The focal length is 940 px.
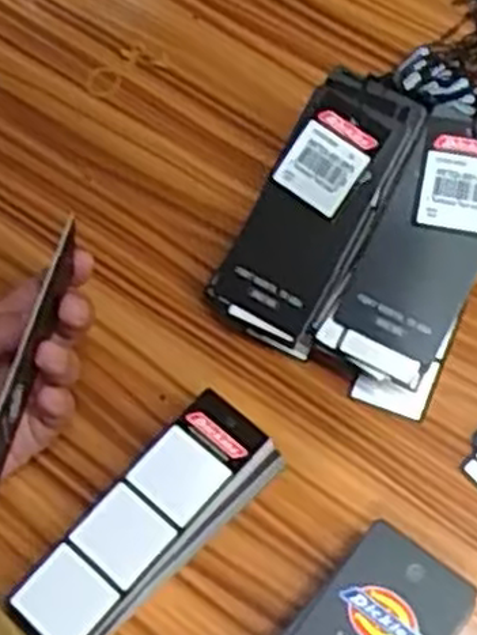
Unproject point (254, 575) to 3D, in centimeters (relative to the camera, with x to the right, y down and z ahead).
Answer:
(0.8, 11.3, 41.2)

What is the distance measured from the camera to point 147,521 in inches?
15.59

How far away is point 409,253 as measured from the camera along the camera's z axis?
16.41 inches

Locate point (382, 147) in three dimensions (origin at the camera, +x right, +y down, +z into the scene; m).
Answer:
(0.064, -0.076, 0.413)

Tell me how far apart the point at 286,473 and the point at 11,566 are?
0.127 meters

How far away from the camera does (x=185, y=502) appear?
1.299ft

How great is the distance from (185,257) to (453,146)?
0.150 m

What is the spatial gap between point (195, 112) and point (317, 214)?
132 millimetres

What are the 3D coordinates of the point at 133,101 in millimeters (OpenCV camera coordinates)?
(-58, -121, 531)

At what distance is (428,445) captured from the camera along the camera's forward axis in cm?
42.7

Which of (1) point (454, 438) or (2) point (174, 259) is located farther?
(2) point (174, 259)

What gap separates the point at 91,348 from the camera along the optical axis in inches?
18.32

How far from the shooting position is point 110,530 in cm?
39.7

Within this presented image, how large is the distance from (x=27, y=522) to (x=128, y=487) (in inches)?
2.47

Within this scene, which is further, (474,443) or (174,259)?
(174,259)

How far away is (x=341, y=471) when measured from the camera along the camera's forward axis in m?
0.428

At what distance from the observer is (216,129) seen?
518 millimetres

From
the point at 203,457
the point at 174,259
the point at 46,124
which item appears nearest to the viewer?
the point at 203,457

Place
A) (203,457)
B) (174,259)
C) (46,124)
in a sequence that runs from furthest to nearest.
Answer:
1. (46,124)
2. (174,259)
3. (203,457)

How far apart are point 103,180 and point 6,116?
73 mm

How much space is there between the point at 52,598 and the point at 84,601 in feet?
0.045

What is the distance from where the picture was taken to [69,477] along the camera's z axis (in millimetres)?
443
